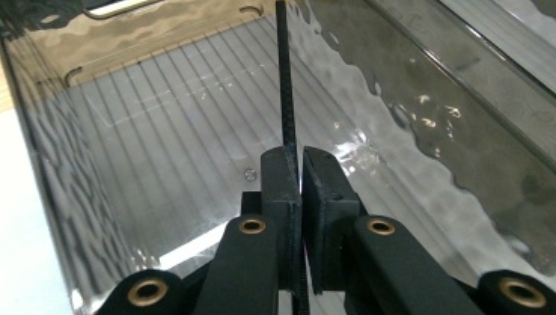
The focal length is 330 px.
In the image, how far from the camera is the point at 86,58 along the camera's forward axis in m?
0.21

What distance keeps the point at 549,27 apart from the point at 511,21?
26 mm

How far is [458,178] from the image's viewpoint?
155 millimetres

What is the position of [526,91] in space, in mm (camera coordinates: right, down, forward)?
(104, -28, 139)

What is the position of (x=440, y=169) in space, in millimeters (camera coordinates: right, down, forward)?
(80, 6, 163)

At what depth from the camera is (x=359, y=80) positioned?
18.6cm

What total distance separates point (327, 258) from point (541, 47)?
0.918 feet

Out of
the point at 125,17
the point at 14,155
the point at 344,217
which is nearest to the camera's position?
the point at 344,217

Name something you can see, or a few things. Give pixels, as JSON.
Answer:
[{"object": "chopstick", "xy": [287, 79]}]

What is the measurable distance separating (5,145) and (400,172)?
0.775 ft

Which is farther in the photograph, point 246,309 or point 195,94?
point 195,94

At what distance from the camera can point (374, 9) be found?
15.4 centimetres

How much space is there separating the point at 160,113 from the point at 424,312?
0.634 ft

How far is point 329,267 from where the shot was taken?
81 mm

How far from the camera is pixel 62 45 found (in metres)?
0.20

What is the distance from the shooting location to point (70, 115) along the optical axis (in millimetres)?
196

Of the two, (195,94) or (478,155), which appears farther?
(195,94)

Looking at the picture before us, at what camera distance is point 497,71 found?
145mm
